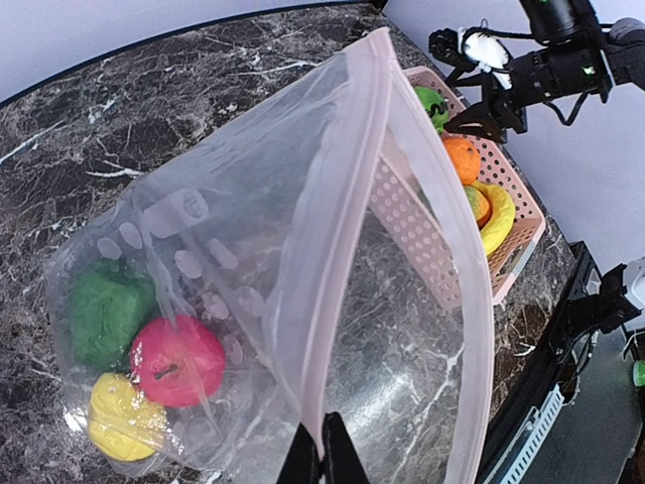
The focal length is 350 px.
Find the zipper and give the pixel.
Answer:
(348, 202)

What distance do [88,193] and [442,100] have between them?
0.46m

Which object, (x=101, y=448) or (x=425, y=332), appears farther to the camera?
(x=425, y=332)

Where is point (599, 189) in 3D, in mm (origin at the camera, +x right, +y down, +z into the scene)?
(581, -111, 532)

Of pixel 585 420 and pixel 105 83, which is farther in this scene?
pixel 585 420

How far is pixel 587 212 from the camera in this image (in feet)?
1.89

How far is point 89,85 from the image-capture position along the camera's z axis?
0.35m

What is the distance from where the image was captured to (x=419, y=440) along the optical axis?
13.37 inches

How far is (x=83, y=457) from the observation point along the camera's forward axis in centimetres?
22.6

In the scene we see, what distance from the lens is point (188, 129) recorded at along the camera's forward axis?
0.38 metres

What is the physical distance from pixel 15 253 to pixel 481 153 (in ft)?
1.97

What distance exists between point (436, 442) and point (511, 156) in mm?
561

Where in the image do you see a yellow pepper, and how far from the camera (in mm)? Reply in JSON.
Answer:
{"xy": [126, 415], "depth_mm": 213}

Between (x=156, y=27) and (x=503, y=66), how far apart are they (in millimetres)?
474

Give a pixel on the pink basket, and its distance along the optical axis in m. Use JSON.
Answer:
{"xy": [423, 232], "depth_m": 0.367}

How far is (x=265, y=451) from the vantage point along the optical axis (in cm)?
25.6

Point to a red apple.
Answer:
(176, 360)

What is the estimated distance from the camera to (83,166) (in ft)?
1.04

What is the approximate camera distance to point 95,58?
372mm

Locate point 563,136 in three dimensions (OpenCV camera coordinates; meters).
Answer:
(0.499, -0.213, 0.544)

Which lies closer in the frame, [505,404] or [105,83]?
[105,83]
